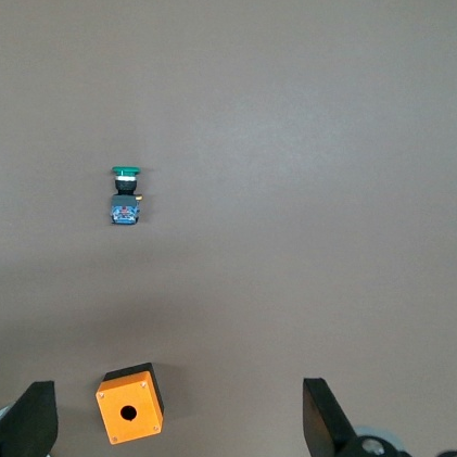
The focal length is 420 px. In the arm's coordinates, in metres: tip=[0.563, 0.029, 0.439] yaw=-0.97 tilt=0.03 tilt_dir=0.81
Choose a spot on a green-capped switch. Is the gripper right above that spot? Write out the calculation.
Green-capped switch: at (125, 197)
Where the gripper would land: (199, 248)
Gap right in the picture ~ -0.099 m
Gap up in the picture ~ 0.075 m
Picture right, in the arm's axes = (cos(yaw), sin(yaw)) = (cos(-0.97), sin(-0.97)) = (0.565, -0.825)
Picture up, in the arm's axes = (-sin(yaw), cos(yaw)) = (0.825, 0.565)
Move = gap right * picture right + gap up * picture up = -0.099 * (0.565, -0.825) + 0.075 * (0.825, 0.565) = (0.006, 0.124) m
New position = tip + move = (0.563, 0.029) + (0.006, 0.124) = (0.569, 0.153) m
Distance to move = sqrt(0.006**2 + 0.124**2) = 0.124 m
Lined up (within 0.02 m)? 0.124 >= 0.02, so no
